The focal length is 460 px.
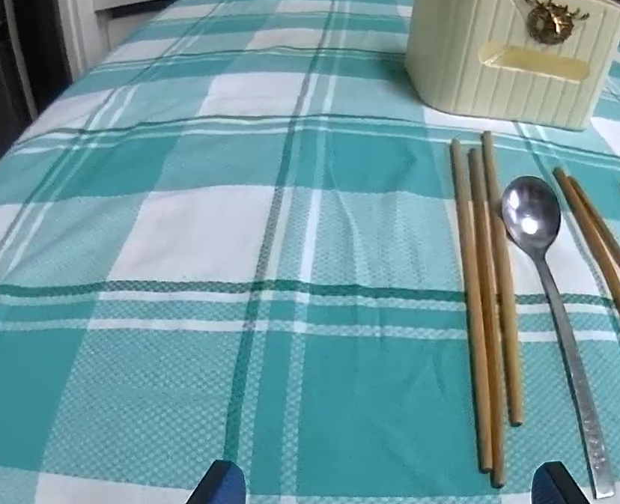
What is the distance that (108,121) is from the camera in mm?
353

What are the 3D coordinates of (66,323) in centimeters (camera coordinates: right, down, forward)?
(-11.8, 2.8, 20.0)

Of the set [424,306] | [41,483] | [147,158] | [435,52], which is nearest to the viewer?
[41,483]

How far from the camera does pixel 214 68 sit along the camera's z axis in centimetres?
42.4

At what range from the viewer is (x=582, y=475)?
0.138 metres

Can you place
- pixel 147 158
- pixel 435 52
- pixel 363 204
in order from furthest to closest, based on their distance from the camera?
pixel 435 52, pixel 147 158, pixel 363 204

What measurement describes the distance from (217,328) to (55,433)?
0.276ft

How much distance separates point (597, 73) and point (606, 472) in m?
0.321

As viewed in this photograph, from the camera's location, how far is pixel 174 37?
529 mm

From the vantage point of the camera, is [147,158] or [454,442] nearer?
[454,442]

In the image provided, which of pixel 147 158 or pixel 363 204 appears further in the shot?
pixel 147 158

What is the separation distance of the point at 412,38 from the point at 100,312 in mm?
342

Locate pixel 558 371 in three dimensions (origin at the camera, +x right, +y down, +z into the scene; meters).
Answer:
(0.107, 0.049, 0.174)

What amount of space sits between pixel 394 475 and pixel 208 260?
0.136 meters

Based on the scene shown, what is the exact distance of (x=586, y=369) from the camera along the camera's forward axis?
173 mm

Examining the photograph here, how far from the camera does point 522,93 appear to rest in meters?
0.333

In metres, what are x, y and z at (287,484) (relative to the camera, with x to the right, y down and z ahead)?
(-0.009, 0.078, 0.143)

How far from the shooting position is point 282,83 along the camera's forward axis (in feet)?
1.271

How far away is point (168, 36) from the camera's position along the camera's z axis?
53.5cm

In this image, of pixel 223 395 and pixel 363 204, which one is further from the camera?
pixel 363 204

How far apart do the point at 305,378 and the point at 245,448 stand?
1.46 inches

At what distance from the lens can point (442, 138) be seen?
0.318 m

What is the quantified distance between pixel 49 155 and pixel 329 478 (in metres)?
0.322
